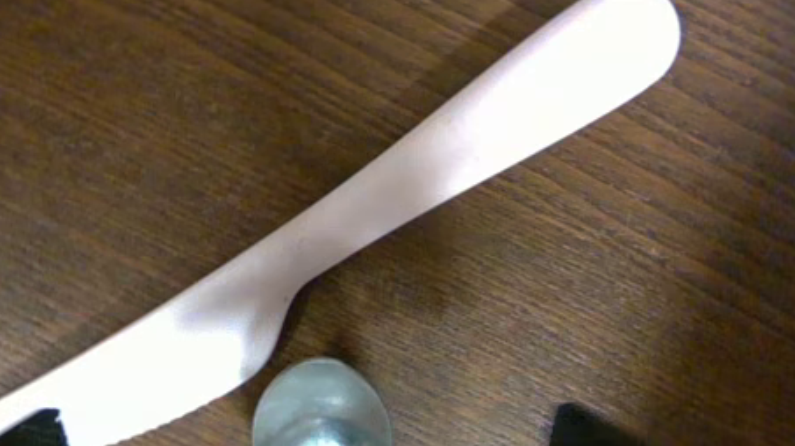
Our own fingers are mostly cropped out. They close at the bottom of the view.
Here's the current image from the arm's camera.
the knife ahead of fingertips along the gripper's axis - 5cm.
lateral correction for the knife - Right.
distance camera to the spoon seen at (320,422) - 11cm.
